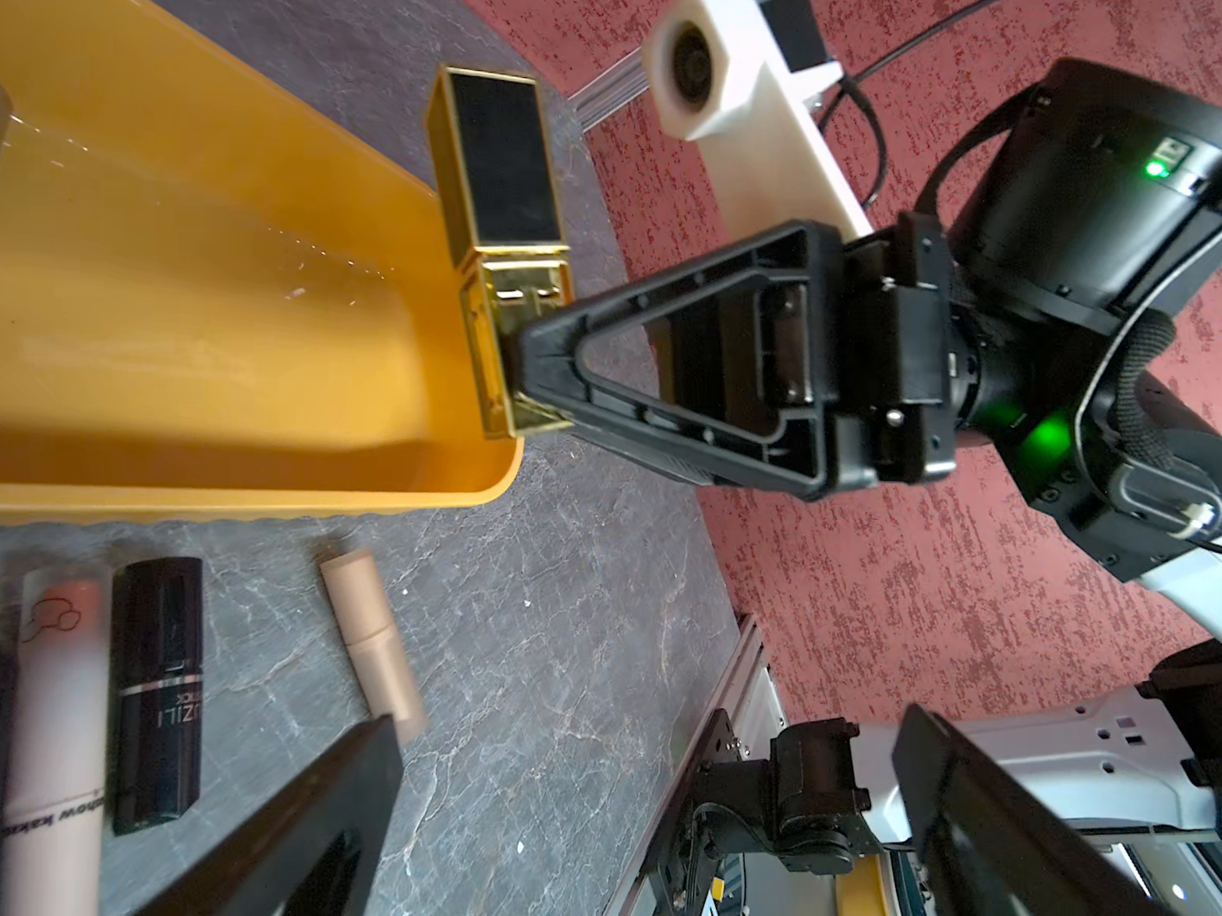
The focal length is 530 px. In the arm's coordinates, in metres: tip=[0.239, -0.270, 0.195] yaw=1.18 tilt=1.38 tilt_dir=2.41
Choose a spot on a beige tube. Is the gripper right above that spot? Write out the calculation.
Beige tube: at (354, 586)
Going straight down, the gripper lands at: (157, 818)
Error right in the picture ≈ 0.031 m
Error up in the picture ≈ 0.084 m
Picture right, in the arm's axes = (cos(yaw), sin(yaw)) = (cos(1.18), sin(1.18)) = (0.381, 0.925)
Picture up, in the arm's axes = (-sin(yaw), cos(yaw)) = (-0.925, 0.381)
Move = error right × picture right + error up × picture up = 0.031 × (0.381, 0.925) + 0.084 × (-0.925, 0.381) = (-0.066, 0.061) m
New position = tip + move = (0.239, -0.270) + (-0.066, 0.061) = (0.173, -0.209) m
Distance to move = √((-0.066)² + 0.061²) = 0.090 m
Lined up (within 0.02 m)? 0.090 ≥ 0.02, so no
